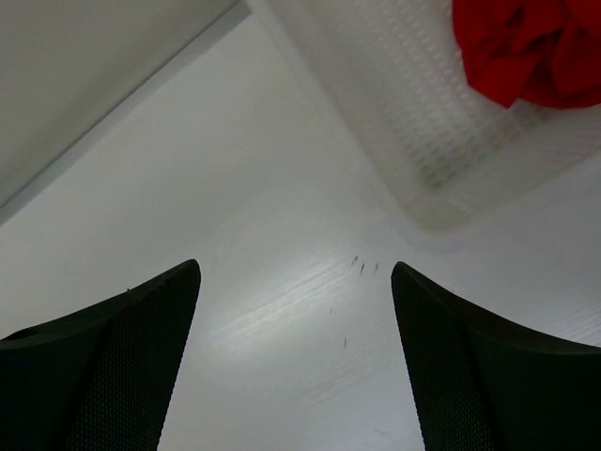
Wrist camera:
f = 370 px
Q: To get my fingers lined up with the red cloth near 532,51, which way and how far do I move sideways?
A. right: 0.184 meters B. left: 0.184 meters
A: A.
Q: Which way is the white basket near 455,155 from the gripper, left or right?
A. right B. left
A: A.
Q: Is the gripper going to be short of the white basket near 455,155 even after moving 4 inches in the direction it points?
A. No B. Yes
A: B.
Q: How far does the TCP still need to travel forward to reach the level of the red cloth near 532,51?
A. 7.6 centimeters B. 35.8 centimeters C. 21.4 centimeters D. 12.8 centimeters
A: C.
